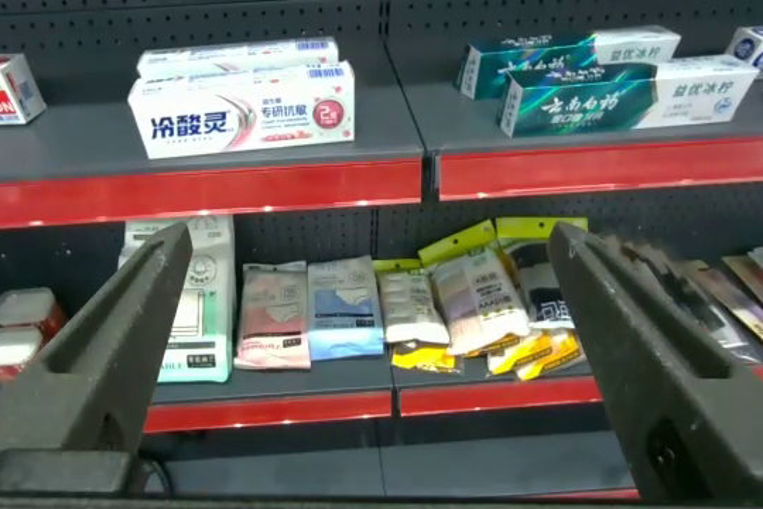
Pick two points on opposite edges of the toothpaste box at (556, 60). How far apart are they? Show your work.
True size ~ 22.3 cm
Edges: (460, 73), (675, 46)
Size in the image = sqrt((675 - 460)**2 + (73 - 46)**2) = 217 px
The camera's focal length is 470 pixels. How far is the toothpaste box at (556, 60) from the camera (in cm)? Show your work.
Distance = focal length * true size / size in the image = 470 * 22.3 / 217 = 48.3 cm
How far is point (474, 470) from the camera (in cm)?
101.9
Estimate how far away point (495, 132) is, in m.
0.43
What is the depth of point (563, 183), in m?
0.42
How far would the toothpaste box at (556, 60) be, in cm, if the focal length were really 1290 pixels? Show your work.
Distance = focal length * true size / size in the image = 1290 * 22.3 / 217 = 132.6 cm
